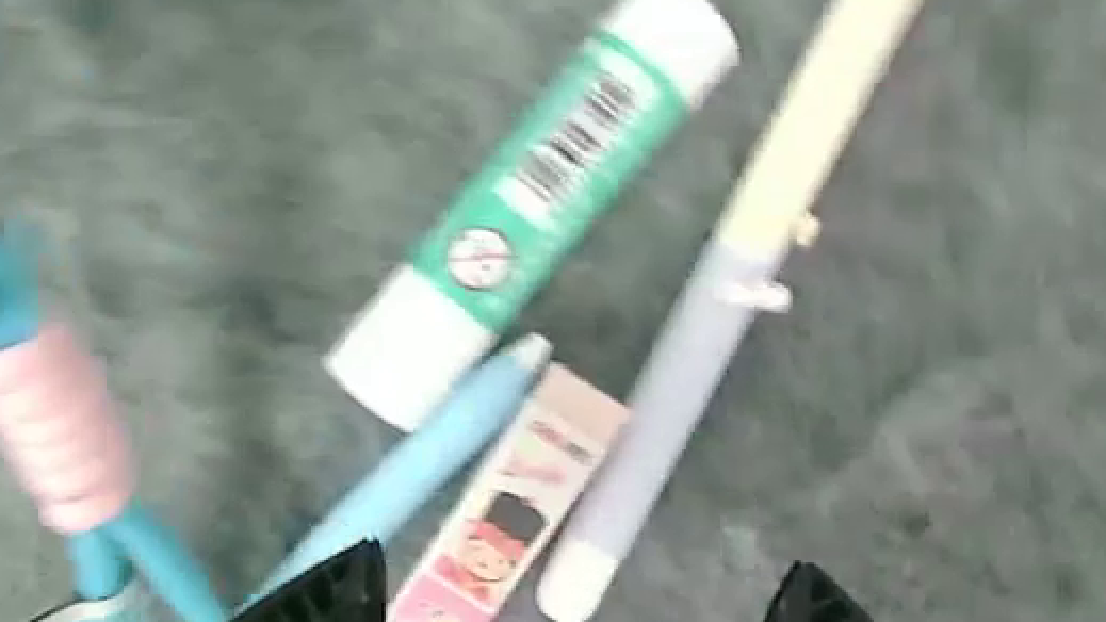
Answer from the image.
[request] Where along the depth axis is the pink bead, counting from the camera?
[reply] 13.0 cm.
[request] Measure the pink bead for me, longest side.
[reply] 2.9 cm.
